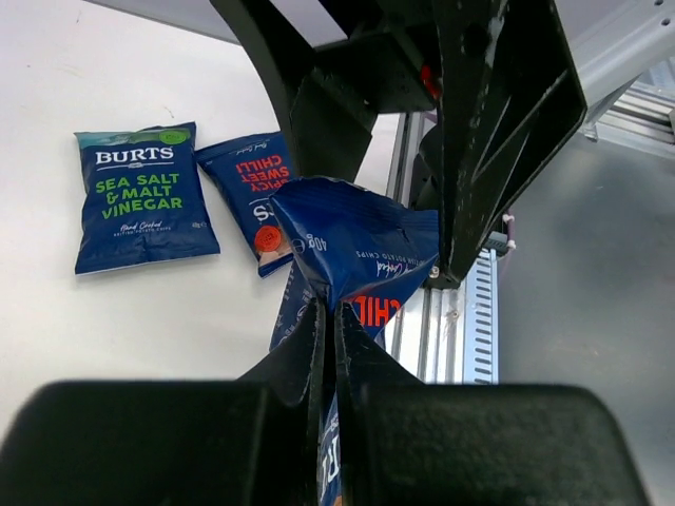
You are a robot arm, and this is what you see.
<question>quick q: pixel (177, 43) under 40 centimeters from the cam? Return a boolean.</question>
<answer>false</answer>
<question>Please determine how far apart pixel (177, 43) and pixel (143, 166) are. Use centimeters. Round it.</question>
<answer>Just about 27 centimeters.</answer>
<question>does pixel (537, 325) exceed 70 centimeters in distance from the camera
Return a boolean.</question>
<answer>false</answer>
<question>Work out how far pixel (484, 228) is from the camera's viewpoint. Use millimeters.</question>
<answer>Roughly 154 millimeters from the viewpoint.</answer>
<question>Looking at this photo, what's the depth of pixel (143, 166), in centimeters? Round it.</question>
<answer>The depth is 45 centimeters.</answer>
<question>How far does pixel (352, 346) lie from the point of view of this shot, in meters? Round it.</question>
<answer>0.10 meters from the camera.</answer>
